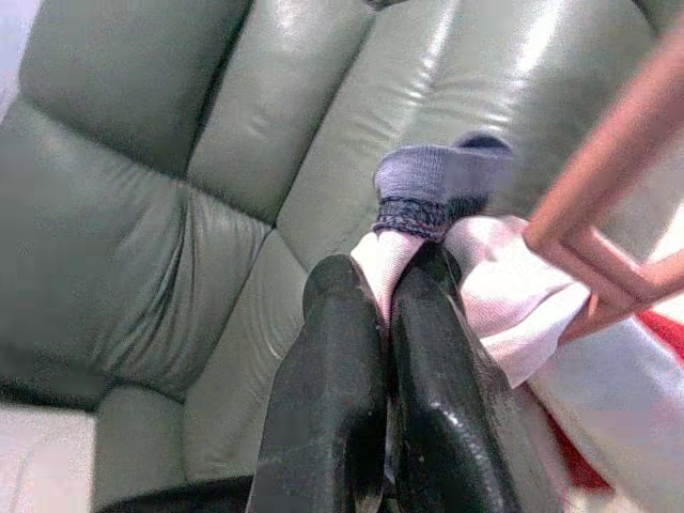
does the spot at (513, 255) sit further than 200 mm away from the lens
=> nope
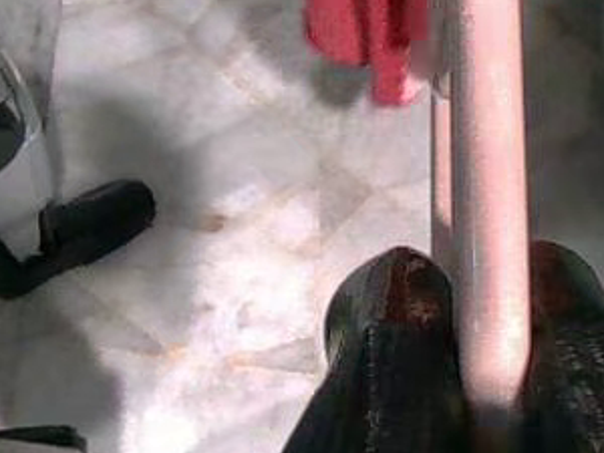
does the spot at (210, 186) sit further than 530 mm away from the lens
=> yep
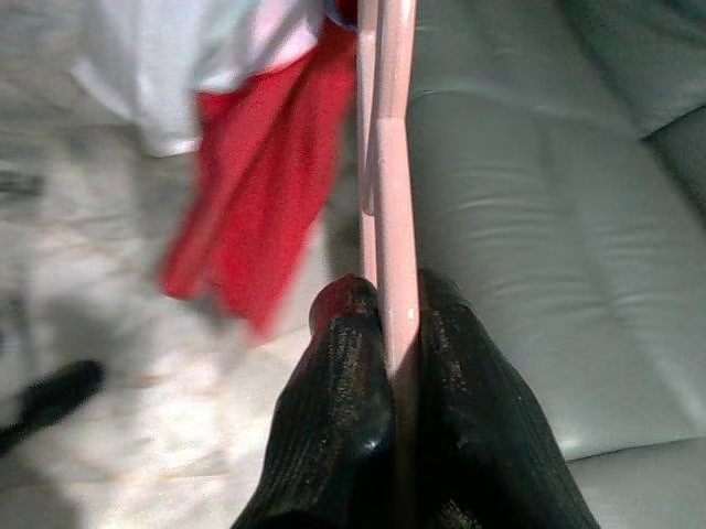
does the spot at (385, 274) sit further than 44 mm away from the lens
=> yep
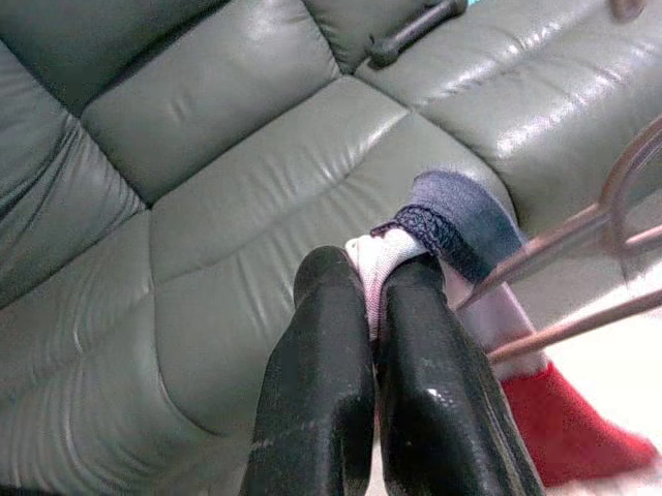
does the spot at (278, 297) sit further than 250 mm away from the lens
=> yep
